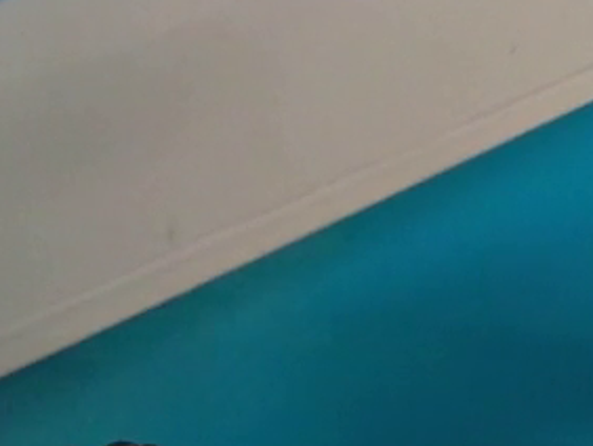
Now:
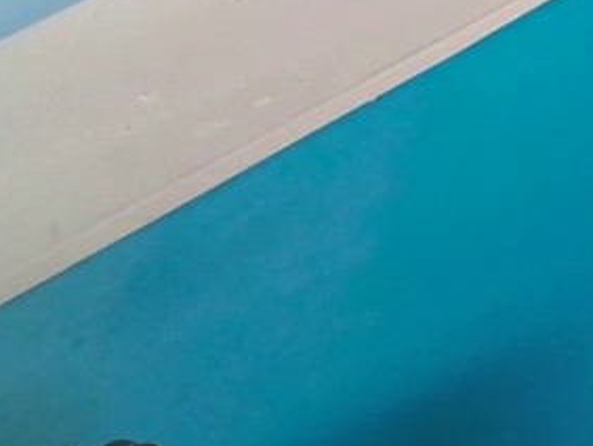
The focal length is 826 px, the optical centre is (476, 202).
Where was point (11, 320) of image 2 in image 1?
[125, 348]
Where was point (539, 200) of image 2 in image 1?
out of view
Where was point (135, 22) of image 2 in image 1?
out of view
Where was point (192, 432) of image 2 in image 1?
out of view
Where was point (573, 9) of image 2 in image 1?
out of view
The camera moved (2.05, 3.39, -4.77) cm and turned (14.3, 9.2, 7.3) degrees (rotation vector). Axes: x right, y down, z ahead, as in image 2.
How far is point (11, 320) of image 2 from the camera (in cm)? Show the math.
Same point in image 1: (125, 348)
Lens distortion: small
Without the rotation = (125, 348) rotated by (-14.3, -9.2, -7.3) degrees = (-47, 664)
Shift in y = 664 - 320 = 344 px
Pixels from centre = 664 - 202 = 462 px
Depth = (focal length · move down - pixels from centre · move ahead) / shift = (826 · 3.39 - 462 · (-4.77)) / 344 = (2800.14 - (-2203.74)) / 344 = 5003.88 / 344 = 14.5 cm
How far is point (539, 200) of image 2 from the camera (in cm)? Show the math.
Same point in image 1: out of view, so can't triangulate
Depth by eye ≈ 16.5 cm
